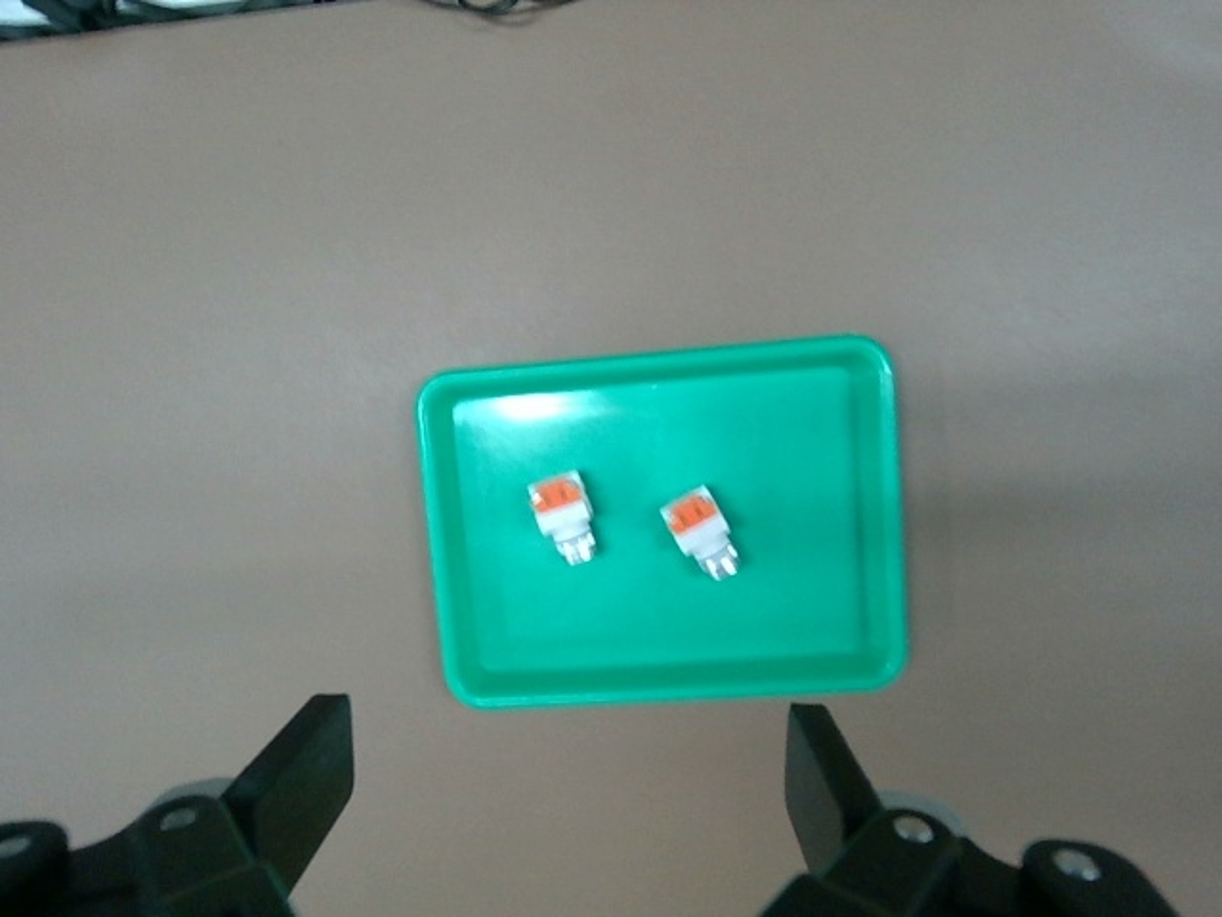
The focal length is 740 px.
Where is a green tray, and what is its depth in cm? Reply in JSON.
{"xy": [783, 425], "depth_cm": 54.0}
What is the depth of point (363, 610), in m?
0.57
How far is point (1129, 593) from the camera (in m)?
0.54
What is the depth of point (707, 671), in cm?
55.4
